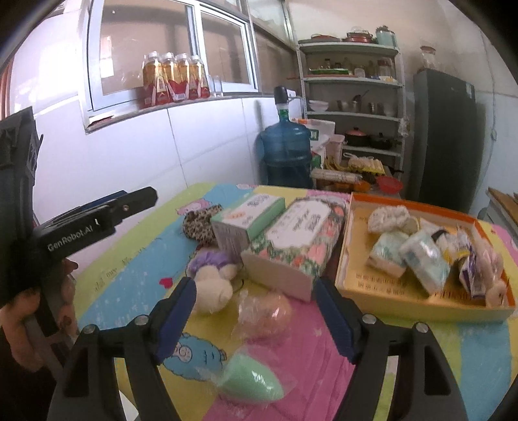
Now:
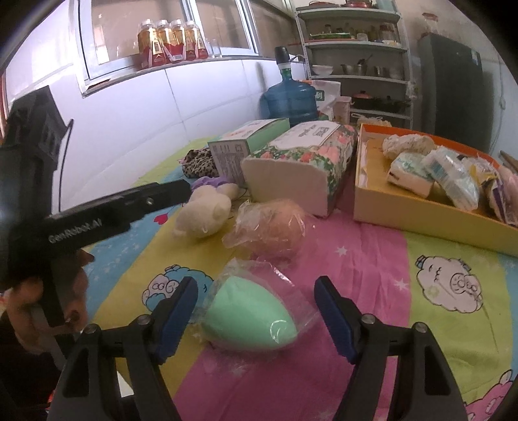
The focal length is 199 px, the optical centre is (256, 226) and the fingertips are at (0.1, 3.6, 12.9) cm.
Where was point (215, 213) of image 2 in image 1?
[220, 300]
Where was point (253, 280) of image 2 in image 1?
[252, 357]
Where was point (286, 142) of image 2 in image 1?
[281, 237]
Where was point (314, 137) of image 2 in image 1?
[306, 232]
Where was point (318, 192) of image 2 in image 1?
[304, 288]
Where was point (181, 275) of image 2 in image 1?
[191, 341]
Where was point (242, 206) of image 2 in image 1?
[241, 294]
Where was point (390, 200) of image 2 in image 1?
[362, 297]
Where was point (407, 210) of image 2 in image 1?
[376, 303]
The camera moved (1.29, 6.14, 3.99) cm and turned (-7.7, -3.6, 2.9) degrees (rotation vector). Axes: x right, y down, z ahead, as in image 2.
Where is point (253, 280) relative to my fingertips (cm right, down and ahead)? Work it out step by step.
In image 1: (252, 357)
Lens distortion: too large to triangulate
Depth ≈ 11.5 cm
Right of the camera = (x − centre x) × depth ÷ focal length = (253 − 256) × 11.5 ÷ 199 = -0.2 cm
Down from the camera = (y − centre y) × depth ÷ focal length = (280 − 226) × 11.5 ÷ 199 = 3.1 cm
From the fingertips = (right, down, depth) − fingertips = (-0.2, 3.1, 11.5) − (0.1, 3.6, 12.9) = (-0.3, -0.5, -1.4) cm
If I closed now, would that point be between the fingertips? yes
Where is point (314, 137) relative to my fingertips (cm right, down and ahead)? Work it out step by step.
In image 1: (306, 232)
Lens distortion: too large to triangulate
Depth ≈ 17.6 cm
Right of the camera ≈ 5.7 cm
Down from the camera ≈ -8.8 cm
From the fingertips = (right, down, depth) − fingertips = (5.7, -8.8, 17.6) − (0.1, 3.6, 12.9) = (5.6, -12.4, 4.7) cm
If I closed now, would that point be between the fingertips? no
